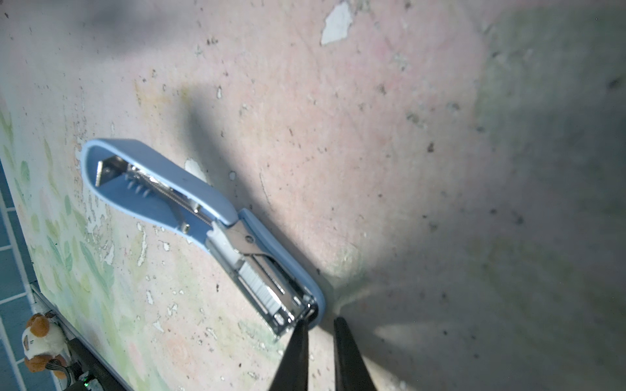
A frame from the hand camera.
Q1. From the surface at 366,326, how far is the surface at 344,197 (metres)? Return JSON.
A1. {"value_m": 0.050}

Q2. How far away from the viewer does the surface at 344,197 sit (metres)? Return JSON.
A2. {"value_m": 0.083}

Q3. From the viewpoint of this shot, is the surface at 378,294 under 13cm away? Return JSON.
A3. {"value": true}

